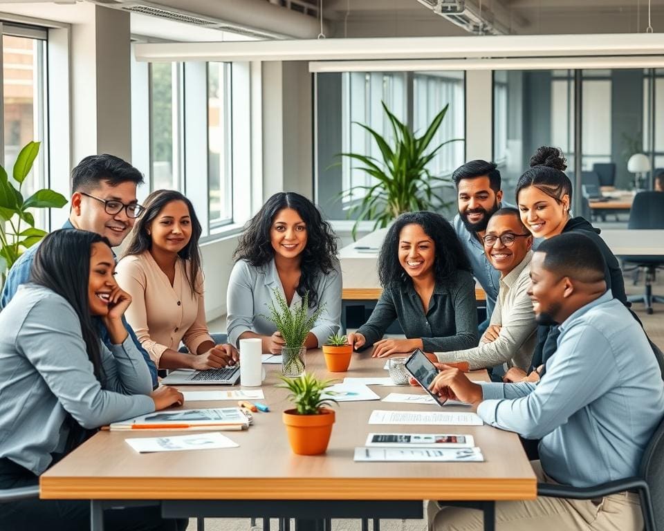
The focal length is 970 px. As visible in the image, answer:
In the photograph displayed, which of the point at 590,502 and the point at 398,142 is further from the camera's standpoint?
the point at 398,142

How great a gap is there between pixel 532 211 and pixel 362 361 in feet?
2.67

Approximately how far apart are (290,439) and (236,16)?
16.0 feet

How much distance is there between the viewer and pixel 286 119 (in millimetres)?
10172

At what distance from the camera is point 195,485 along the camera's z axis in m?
2.05

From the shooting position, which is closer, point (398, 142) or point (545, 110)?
point (398, 142)

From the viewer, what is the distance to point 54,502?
8.14 ft

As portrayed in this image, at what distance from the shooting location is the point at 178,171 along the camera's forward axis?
8484 mm

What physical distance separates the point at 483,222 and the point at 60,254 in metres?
2.27

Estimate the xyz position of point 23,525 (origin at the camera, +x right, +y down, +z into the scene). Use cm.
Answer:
(-78, 65, 245)

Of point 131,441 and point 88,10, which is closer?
point 131,441

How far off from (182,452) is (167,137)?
6270 mm

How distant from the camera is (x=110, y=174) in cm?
328

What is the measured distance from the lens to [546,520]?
8.10 ft

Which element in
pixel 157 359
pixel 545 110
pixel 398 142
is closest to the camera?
pixel 157 359

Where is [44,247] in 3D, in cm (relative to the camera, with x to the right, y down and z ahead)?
(-75, -5, 254)

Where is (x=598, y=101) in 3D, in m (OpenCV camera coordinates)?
(2.79, -1.72, 10.20)

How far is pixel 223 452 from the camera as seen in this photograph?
2.25m

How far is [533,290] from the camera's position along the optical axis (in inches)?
96.6

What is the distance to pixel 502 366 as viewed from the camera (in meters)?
4.00

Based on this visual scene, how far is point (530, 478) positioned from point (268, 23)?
19.5ft

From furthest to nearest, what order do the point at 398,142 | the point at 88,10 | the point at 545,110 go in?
the point at 545,110 → the point at 398,142 → the point at 88,10

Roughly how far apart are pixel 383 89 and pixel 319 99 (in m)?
0.71
